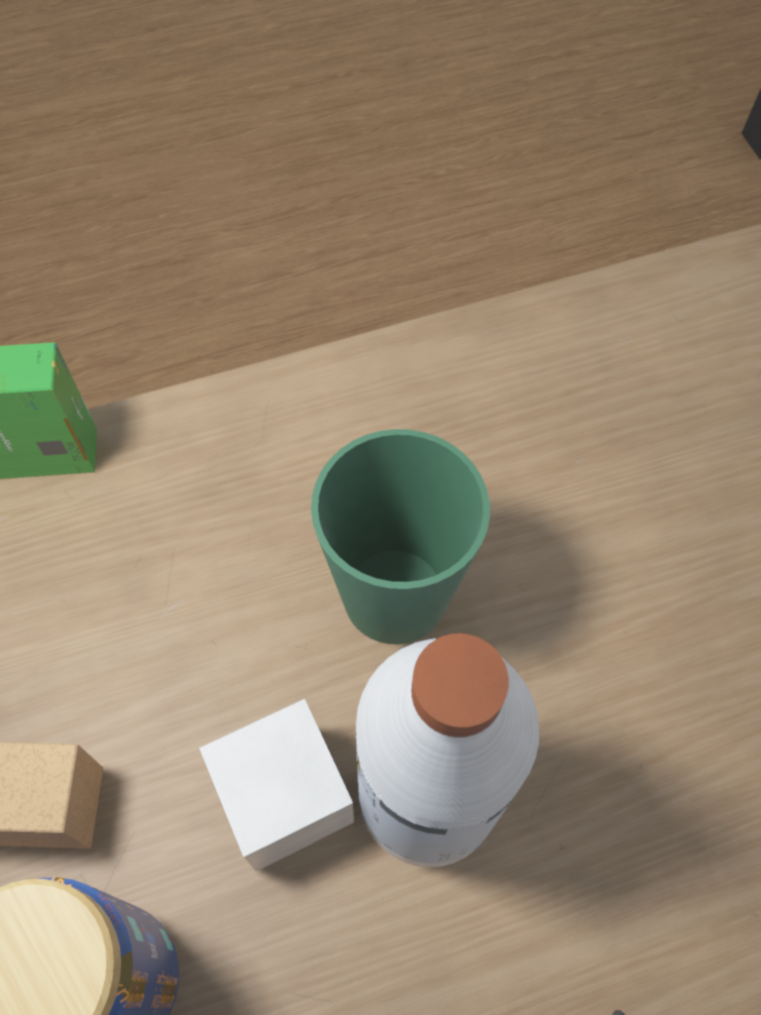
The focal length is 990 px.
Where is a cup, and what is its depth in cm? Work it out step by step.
Pixel: (398, 529)
Endpoints: (371, 433), (441, 614)
Apparent size = sqrt((441 - 371)**2 + (614 - 433)**2) = 194 px
True size ~ 9.4 cm
Depth = focal length * true size / apparent size = 990 * 9.4 / 194 = 48.0 cm
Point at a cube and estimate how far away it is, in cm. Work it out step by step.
Pixel: (278, 785)
Endpoints: (225, 810), (332, 761)
Apparent size = sqrt((332 - 225)**2 + (810 - 761)**2) = 118 px
True size ~ 5.0 cm
Depth = focal length * true size / apparent size = 990 * 5.0 / 118 = 41.9 cm
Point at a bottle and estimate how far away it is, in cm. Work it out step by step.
Pixel: (442, 747)
Endpoints: (357, 753), (537, 747)
Apparent size = sqrt((537 - 357)**2 + (753 - 747)**2) = 180 px
True size ~ 6.4 cm
Depth = focal length * true size / apparent size = 990 * 6.4 / 180 = 35.2 cm
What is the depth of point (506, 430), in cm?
56.4
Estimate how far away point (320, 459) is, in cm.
55.4
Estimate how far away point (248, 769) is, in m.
0.43
